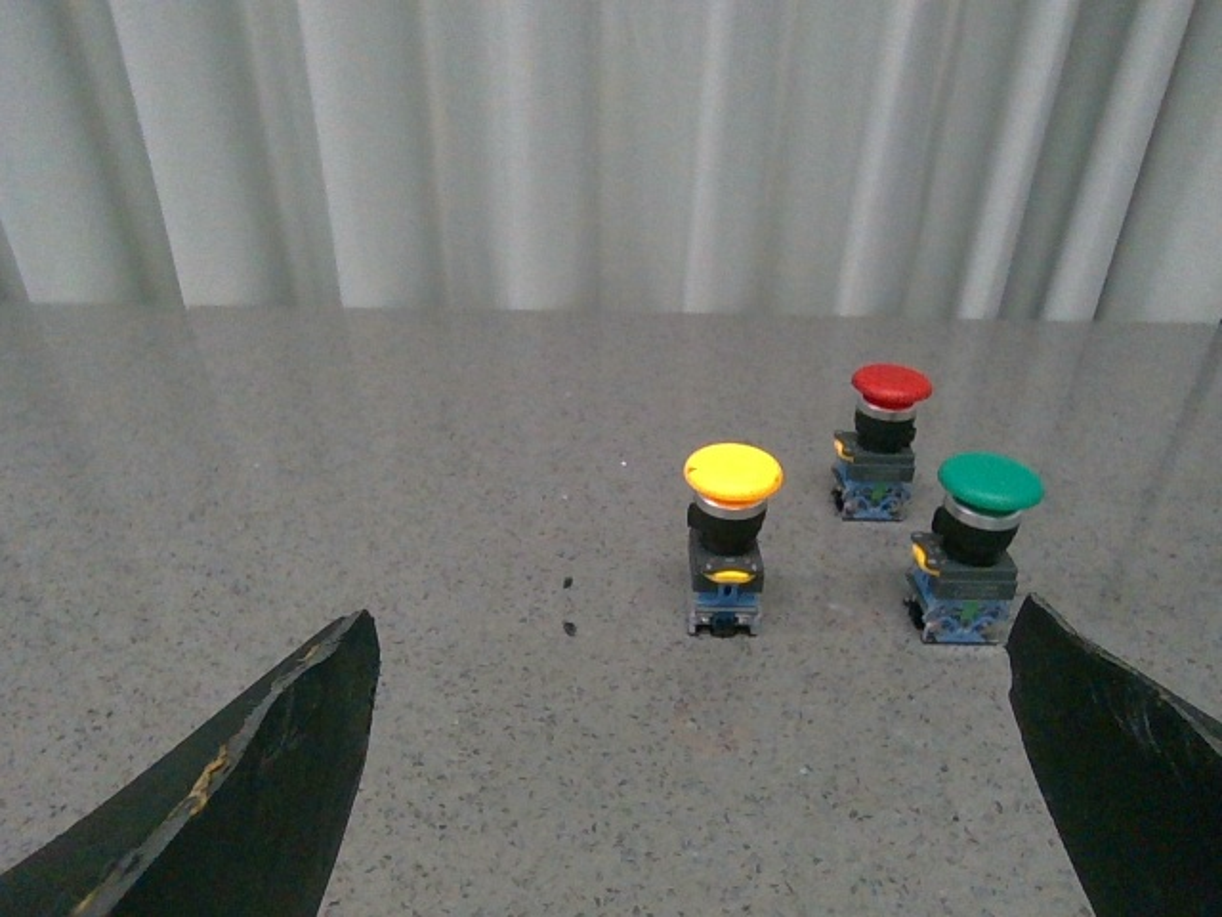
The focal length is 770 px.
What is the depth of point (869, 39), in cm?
60.9
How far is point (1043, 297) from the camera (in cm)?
71.7
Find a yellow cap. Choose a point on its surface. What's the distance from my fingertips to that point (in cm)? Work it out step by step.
Where the fingertips would meet: pixel (677, 630), depth ≈ 10.2 cm
Yellow cap: pixel (728, 472), depth ≈ 29.5 cm
Forward = object depth - fingertip depth = 29.5 - 10.2 = 19.3 cm
Right of the fingertips ≈ 3.7 cm
Down from the fingertips ≈ -2.0 cm
Total distance = sqrt(forward^2 + right^2 + down^2) = sqrt(19.3^2 + 3.7^2 + (-2.0)^2) = 19.8 cm
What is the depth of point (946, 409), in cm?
52.7
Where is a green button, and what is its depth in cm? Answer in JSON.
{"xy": [995, 486], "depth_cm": 29.2}
